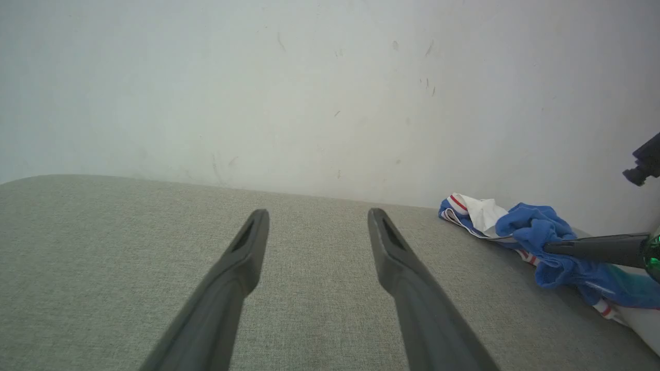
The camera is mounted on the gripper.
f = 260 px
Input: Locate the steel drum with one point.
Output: I can't see the steel drum here.
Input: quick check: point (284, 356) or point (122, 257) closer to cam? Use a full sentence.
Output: Of point (284, 356) and point (122, 257), the one in front from the camera's view is point (284, 356).
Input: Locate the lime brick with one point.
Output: This photo doesn't show any lime brick.
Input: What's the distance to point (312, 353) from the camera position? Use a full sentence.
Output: From the viewpoint of this photo, point (312, 353) is 19.2 cm away.
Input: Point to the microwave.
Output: I don't see a microwave.
